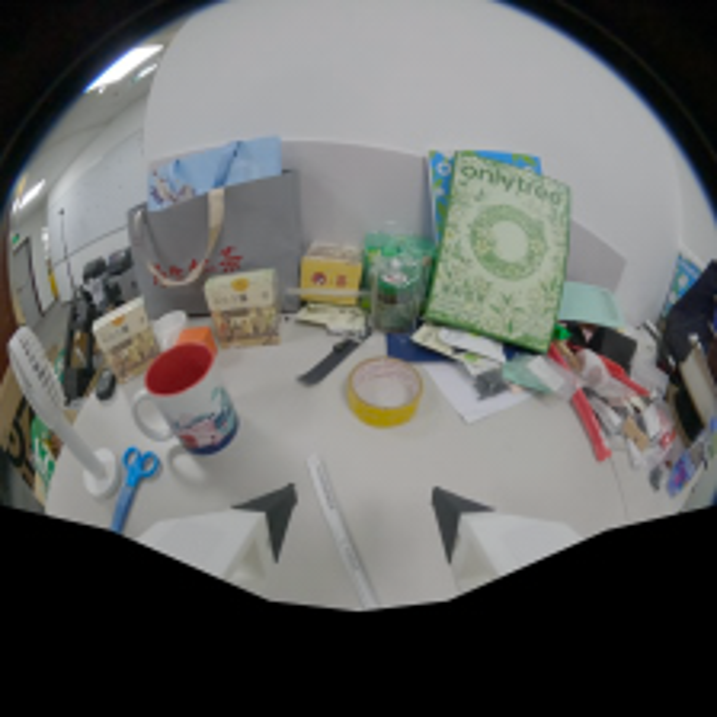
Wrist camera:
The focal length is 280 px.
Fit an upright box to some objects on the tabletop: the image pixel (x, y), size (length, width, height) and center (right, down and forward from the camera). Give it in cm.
yellow tape roll: [382, 392], [8.9, 8.2, 3.1], [3.2, 3.8, 31.9] cm

